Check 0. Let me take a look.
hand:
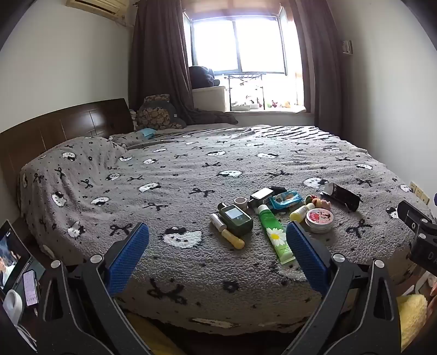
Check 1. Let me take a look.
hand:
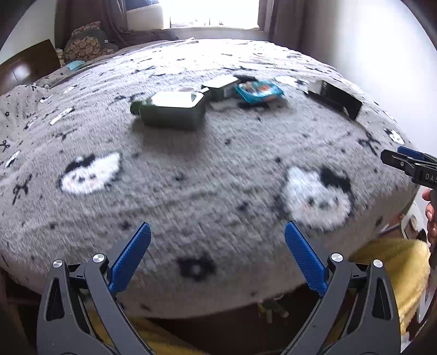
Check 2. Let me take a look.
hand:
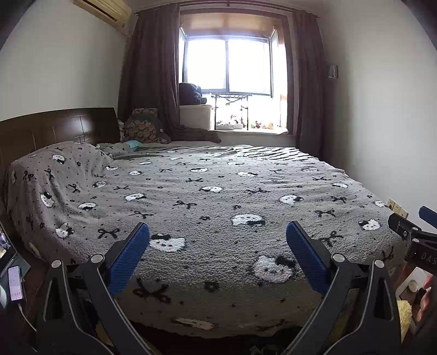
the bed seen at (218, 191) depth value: 66.5 cm
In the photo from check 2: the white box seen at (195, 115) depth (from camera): 187.7 cm
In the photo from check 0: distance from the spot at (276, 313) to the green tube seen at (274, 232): 17.6 cm
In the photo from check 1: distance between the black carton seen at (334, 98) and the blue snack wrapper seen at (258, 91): 17.4 cm
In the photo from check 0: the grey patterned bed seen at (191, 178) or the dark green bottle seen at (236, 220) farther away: The grey patterned bed
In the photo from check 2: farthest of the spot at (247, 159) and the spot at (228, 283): The spot at (247, 159)
